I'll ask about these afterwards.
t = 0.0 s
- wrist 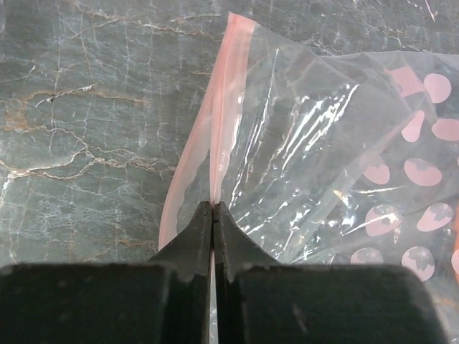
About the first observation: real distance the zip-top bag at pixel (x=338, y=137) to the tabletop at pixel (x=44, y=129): 192 mm.
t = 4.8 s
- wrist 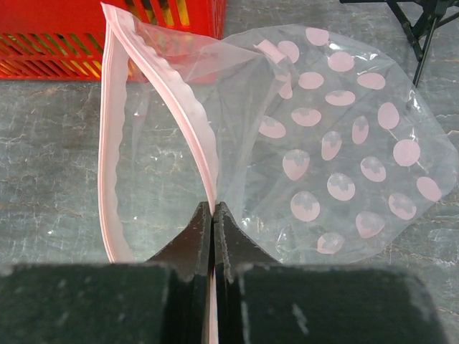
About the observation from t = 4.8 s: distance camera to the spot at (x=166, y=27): 288 mm.
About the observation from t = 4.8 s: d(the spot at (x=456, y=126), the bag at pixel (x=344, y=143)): 128 mm.
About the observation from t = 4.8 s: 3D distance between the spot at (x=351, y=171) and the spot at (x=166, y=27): 242 mm.
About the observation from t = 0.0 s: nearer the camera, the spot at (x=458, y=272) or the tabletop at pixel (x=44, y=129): The tabletop at pixel (x=44, y=129).
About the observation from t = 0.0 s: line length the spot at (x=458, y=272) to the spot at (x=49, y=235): 303 mm.
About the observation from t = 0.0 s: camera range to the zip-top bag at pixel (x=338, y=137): 231 mm.
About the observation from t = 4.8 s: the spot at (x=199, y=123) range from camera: 139 mm.
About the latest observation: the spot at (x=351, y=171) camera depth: 347 mm.
